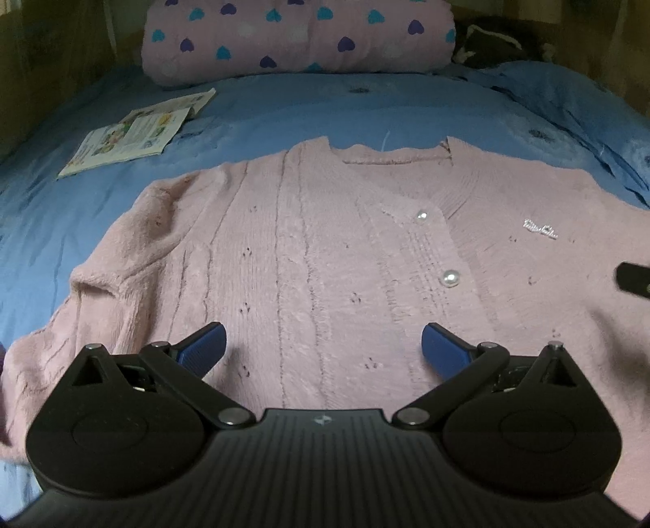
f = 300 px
> distance from the small beaded bow at pixel 543,230 to the plump pink pillow at pixel 296,36? A rough figure will do.
0.70 m
> How far from the camera would you say point 323,35 is? A rough figure will do.
0.61 m
> What's the distance to the open booklet at pixel 134,134 from the camera position? A rough figure will do.
0.45 m
> Estimate the real-world distance between the pink cardigan at pixel 325,260 and the blue sheet at pixel 284,118. A rough figure will do.
0.32 m
